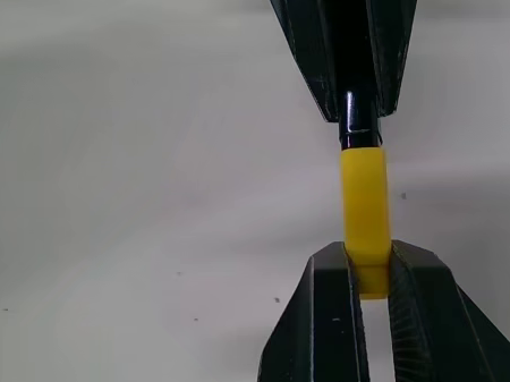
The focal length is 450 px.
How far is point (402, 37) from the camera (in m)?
0.10
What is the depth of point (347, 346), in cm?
6.5
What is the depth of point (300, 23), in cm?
9.4
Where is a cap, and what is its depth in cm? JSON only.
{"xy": [362, 214], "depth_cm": 9.3}
